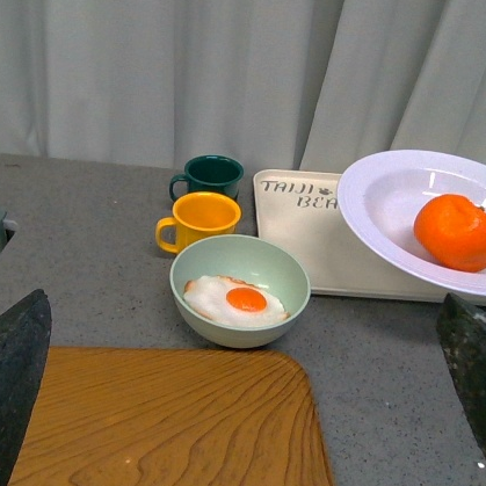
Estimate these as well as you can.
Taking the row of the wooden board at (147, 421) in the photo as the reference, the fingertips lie above it.
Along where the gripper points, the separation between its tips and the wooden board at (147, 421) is 15.4 centimeters.
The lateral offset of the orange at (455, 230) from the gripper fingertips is 23.8 centimeters to the right.
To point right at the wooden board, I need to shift 4.9 centimeters to the left and 24.5 centimeters down.
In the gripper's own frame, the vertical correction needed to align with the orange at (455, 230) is 16.0 centimeters down.
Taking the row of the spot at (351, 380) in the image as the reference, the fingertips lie above it.
